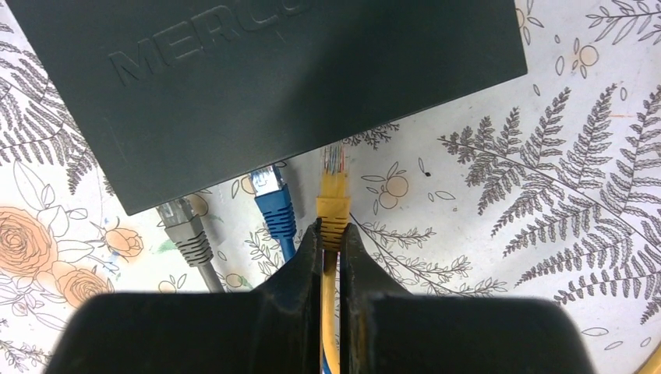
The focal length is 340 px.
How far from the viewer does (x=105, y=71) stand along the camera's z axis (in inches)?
4.65

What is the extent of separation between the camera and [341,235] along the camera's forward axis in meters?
0.129

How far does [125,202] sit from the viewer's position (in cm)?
13.2

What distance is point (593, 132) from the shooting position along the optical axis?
14.1 centimetres

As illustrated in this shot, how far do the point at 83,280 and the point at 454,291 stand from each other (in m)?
0.191

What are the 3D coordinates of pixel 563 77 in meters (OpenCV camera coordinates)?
(0.093, -0.046, 0.135)

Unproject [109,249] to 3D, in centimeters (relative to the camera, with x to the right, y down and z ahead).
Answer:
(-11.3, 3.0, 16.9)

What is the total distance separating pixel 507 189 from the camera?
15.0 centimetres

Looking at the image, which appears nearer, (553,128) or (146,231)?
(553,128)

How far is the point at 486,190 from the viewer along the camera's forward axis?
0.151m

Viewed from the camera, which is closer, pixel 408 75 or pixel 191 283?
pixel 408 75

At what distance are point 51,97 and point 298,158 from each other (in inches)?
4.43

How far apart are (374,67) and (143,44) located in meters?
0.080

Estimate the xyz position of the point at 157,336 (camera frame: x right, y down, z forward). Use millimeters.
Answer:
(-17, 14, 32)

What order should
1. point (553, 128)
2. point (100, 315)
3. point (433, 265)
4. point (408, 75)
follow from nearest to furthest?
point (100, 315) < point (408, 75) < point (553, 128) < point (433, 265)

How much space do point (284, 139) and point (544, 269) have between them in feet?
0.451

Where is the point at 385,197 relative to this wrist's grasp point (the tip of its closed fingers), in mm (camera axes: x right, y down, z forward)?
(24, -15, 5)

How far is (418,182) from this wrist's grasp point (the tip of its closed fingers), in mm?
44

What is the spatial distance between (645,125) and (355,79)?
0.410 feet

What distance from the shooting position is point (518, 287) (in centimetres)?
16.4

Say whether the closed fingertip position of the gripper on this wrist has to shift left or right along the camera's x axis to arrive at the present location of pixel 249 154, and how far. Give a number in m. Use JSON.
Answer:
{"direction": "left", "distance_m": 0.030}

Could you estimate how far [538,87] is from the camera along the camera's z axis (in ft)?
0.449

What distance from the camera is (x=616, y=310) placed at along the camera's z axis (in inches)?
6.51

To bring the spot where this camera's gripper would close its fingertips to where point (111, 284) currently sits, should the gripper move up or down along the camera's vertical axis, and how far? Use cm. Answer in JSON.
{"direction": "down", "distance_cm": 3.1}

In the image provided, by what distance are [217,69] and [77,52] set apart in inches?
1.96

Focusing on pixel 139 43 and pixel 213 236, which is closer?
pixel 139 43

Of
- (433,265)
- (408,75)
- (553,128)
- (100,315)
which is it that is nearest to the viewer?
(100,315)
